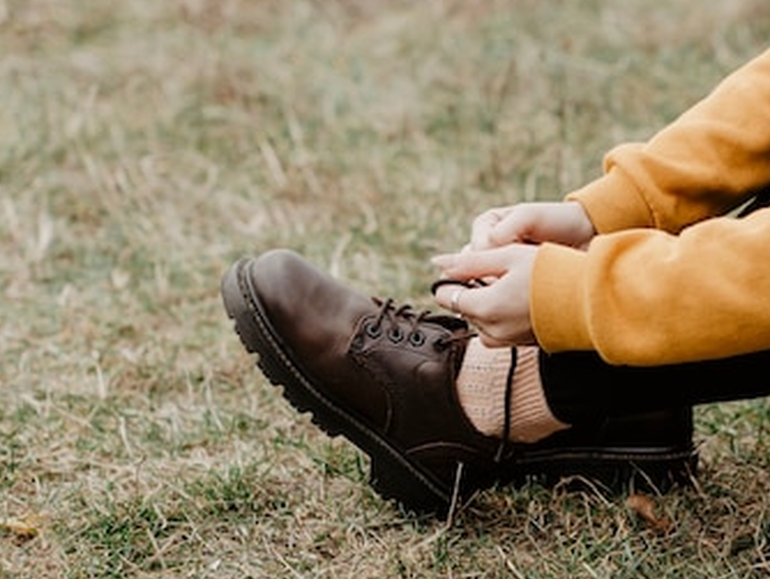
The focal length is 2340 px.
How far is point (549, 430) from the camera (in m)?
1.407
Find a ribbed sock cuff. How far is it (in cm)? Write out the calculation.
Pixel: (494, 386)
Endpoints: (464, 351), (545, 437)
Size in pixels = √((545 − 464)² + (437 − 351)²) = 118 px
Actual size ≈ 7.0 cm
Depth = focal length × actual size ÷ size in pixels = 2340 × 7.0 ÷ 118 = 138.8 cm
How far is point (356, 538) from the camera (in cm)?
142.8
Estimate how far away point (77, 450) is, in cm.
156.9
